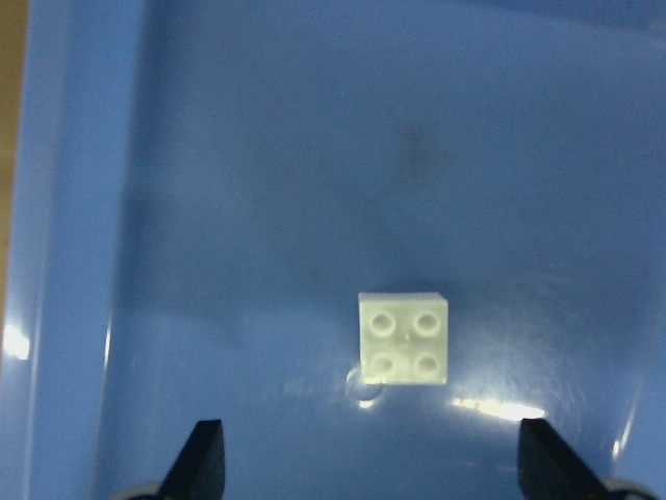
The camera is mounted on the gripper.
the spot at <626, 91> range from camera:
0.197 m.
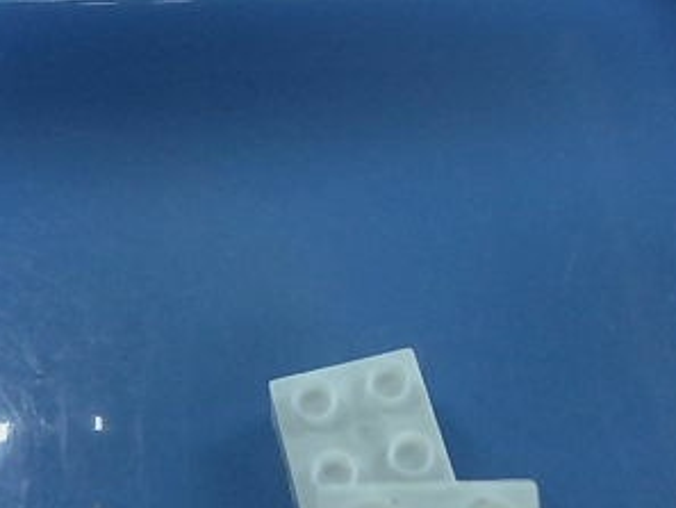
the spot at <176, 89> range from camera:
0.285 m.
